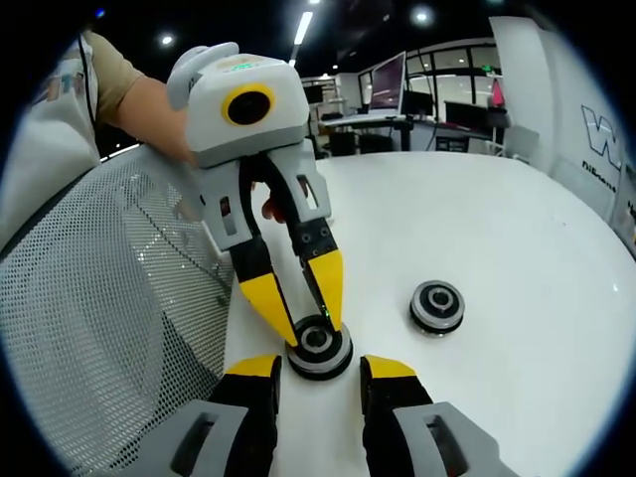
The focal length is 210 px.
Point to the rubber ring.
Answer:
[338,365]

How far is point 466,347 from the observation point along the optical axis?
0.113 metres

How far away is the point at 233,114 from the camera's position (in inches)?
3.42

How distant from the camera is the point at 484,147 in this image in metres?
1.338

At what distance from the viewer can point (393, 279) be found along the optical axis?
0.177 m

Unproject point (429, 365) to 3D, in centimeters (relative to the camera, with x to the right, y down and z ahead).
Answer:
(7.3, 7.6, 11.1)

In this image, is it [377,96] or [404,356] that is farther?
[377,96]

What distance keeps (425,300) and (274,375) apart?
109mm

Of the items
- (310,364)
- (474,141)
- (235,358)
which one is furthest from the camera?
(474,141)

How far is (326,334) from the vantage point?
0.123m

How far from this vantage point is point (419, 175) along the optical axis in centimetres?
37.4

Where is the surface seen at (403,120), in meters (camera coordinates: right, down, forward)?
(0.258, -0.406, 0.521)

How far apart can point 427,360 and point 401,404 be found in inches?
3.15

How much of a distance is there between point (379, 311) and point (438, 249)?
0.104m

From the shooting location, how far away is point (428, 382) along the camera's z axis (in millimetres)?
102

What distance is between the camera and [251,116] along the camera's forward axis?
0.307 ft

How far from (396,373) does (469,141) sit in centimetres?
213.8

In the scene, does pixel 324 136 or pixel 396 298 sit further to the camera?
pixel 324 136
